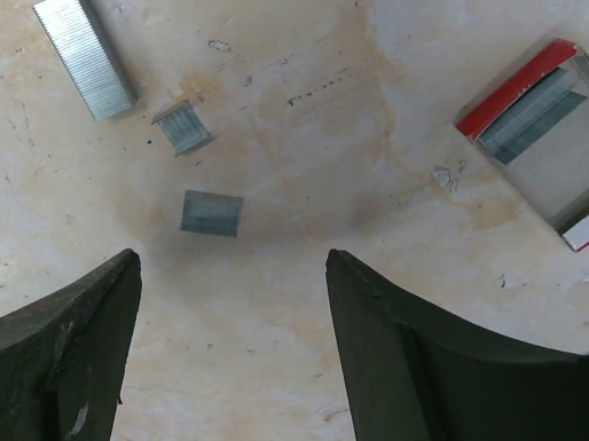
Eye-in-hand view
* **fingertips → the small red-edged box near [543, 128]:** 10 cm.
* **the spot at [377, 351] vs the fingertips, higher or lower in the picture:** Lower.
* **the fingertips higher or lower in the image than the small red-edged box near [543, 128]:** Lower.
